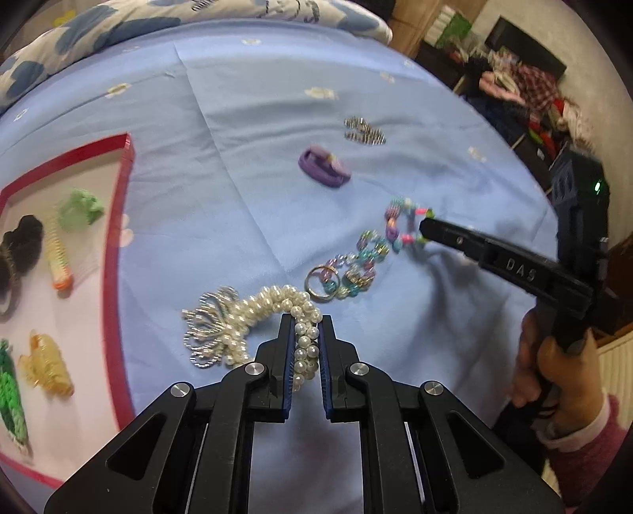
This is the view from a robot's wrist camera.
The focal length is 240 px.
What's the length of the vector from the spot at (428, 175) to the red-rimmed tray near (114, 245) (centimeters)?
about 34.1 cm
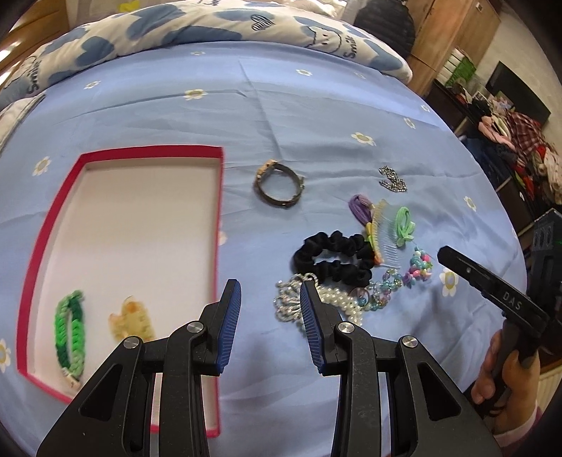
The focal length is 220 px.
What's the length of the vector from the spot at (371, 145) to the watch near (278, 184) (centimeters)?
about 23.4 cm
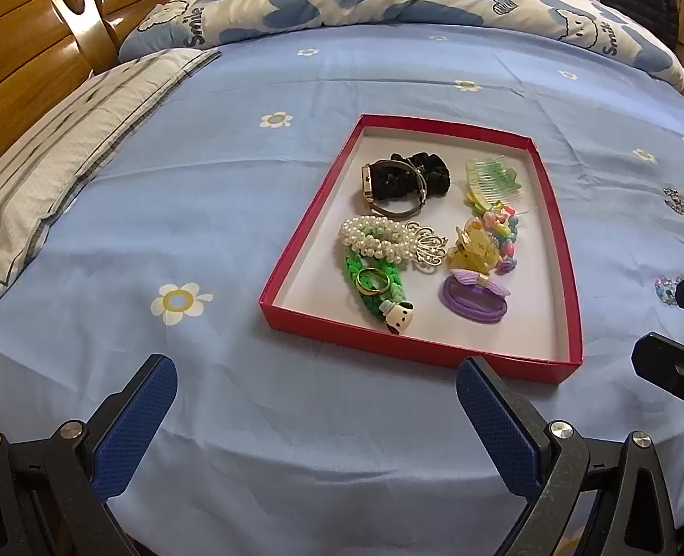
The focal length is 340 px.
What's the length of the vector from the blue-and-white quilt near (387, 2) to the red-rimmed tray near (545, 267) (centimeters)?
about 83.1 cm
